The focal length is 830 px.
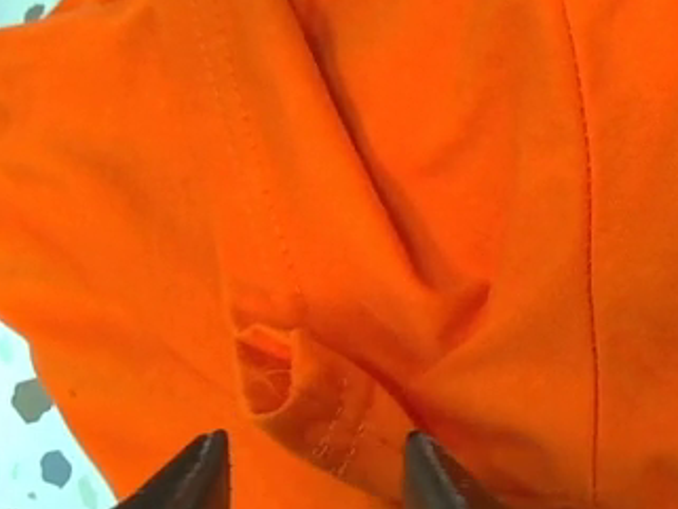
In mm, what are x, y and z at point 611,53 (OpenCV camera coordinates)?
(53, -39, 169)

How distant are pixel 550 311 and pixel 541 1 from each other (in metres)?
0.06

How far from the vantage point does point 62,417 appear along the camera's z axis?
0.814ft

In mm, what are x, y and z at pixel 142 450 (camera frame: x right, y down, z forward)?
(-56, 56, 233)

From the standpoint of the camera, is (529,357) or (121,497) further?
(121,497)

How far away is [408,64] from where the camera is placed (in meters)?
0.20

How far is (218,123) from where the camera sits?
0.694 ft

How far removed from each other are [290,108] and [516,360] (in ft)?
0.26

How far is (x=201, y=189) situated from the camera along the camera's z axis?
21.8cm

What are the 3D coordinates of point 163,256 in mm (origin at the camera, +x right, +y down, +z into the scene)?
(-48, 1, 227)

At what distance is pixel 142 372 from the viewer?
0.24 metres

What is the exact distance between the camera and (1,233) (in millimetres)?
260

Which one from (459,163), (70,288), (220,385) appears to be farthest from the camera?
(70,288)

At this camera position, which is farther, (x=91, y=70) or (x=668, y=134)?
(x=91, y=70)

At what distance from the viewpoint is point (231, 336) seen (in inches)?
8.16

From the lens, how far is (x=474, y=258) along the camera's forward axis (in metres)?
0.18

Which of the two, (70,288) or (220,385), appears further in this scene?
(70,288)

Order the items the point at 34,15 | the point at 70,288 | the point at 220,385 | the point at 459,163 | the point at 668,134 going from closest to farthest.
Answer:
the point at 668,134 → the point at 459,163 → the point at 220,385 → the point at 70,288 → the point at 34,15

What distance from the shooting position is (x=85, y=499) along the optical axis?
249mm

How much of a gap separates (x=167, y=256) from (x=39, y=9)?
119 mm

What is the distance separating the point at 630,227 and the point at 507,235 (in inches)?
1.01

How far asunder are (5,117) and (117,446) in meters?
0.10

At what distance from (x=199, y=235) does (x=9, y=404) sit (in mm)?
108
